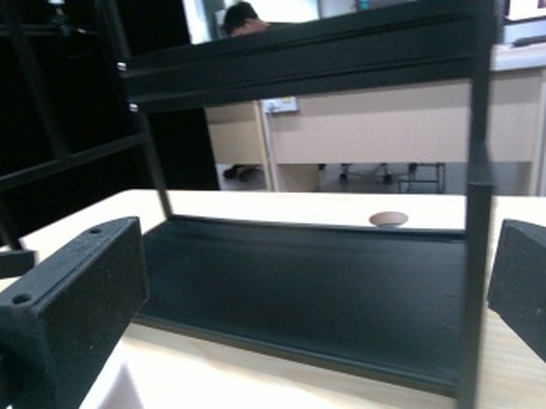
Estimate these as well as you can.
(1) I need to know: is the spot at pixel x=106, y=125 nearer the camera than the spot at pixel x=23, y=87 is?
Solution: no
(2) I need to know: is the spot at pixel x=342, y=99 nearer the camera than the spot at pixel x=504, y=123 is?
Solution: no
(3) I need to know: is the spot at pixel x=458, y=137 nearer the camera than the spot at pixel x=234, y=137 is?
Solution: yes
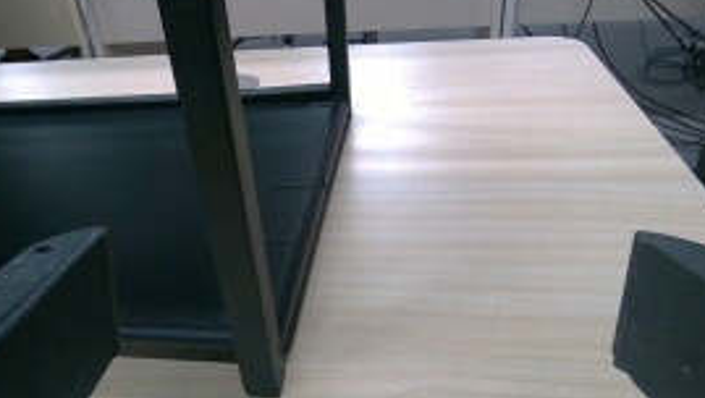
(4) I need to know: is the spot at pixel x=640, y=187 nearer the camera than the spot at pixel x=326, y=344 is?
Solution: no
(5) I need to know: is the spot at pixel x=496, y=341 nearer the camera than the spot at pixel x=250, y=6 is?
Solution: yes
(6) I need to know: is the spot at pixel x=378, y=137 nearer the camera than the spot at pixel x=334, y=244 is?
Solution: no
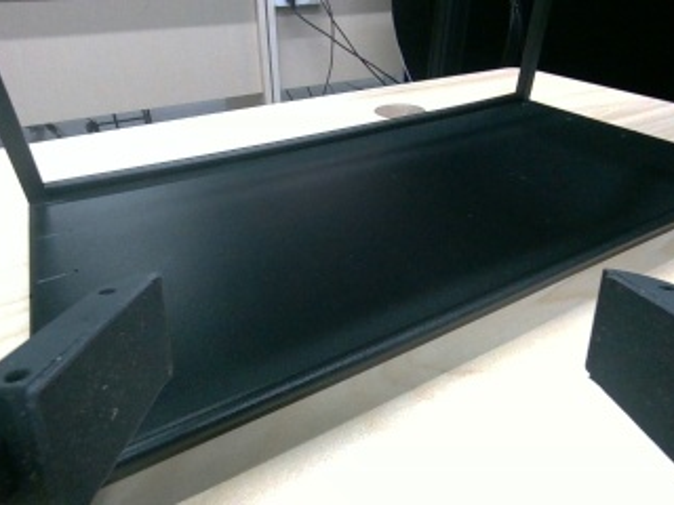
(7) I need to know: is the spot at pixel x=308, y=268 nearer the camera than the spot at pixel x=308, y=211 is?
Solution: yes
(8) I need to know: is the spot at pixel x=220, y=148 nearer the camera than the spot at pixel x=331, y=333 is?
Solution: no
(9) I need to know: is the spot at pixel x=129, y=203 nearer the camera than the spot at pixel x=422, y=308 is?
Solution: no
